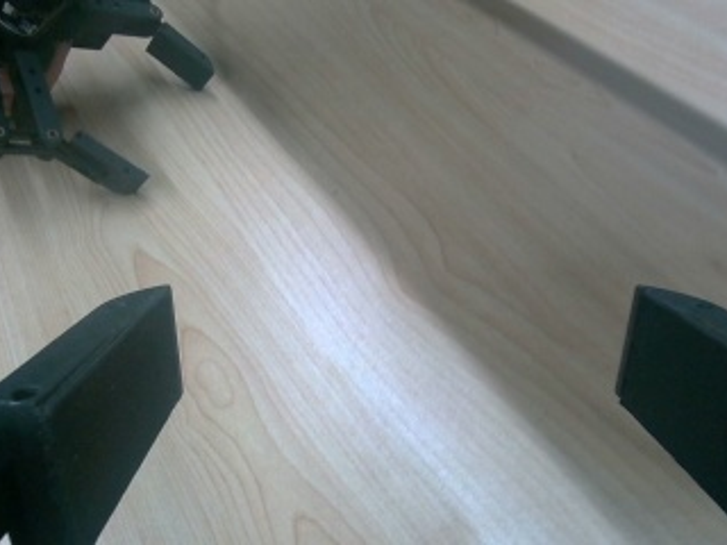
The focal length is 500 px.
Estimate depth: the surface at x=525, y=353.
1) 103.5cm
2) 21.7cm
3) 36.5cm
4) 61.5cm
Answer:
2
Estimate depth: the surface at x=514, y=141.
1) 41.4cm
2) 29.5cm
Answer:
2
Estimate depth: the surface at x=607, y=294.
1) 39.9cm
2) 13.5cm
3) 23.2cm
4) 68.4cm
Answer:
3
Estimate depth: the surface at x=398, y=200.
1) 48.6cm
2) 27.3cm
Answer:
2
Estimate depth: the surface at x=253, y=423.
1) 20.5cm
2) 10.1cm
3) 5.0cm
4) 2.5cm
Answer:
1
